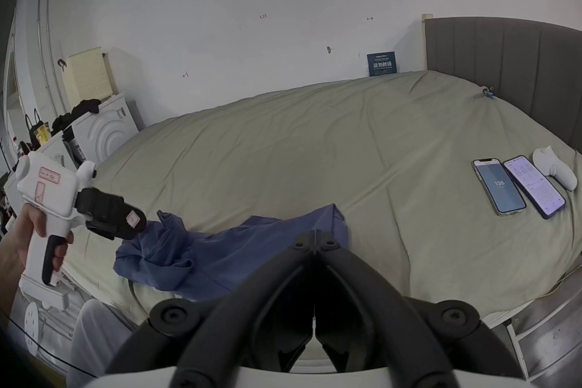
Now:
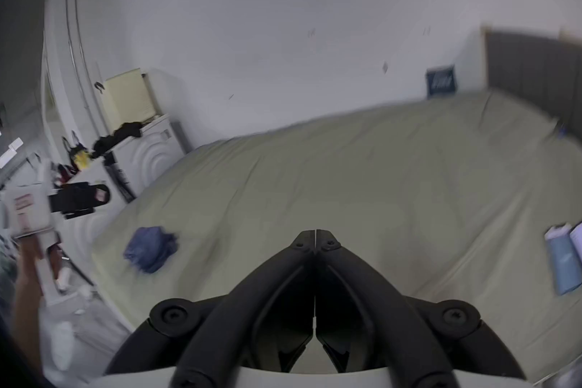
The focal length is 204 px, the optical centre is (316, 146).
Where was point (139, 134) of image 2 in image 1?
[96, 110]
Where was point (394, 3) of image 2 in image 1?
out of view
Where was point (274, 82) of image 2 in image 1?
[226, 61]
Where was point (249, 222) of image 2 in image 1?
[191, 170]
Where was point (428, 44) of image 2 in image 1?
[371, 30]
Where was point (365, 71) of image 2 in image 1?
[310, 52]
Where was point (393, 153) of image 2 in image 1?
[325, 113]
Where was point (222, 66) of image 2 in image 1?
[179, 45]
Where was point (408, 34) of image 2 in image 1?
[352, 20]
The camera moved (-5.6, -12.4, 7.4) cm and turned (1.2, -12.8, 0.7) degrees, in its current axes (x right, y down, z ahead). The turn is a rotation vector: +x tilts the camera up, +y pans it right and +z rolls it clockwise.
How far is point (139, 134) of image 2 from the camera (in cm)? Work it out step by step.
Match in image 1: (96, 110)
Lens distortion: too large to triangulate
Estimated depth ≈ 105.6 cm
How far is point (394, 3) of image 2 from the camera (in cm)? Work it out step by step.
Match in image 1: out of view, so can't triangulate
Estimated depth ≈ 84.4 cm
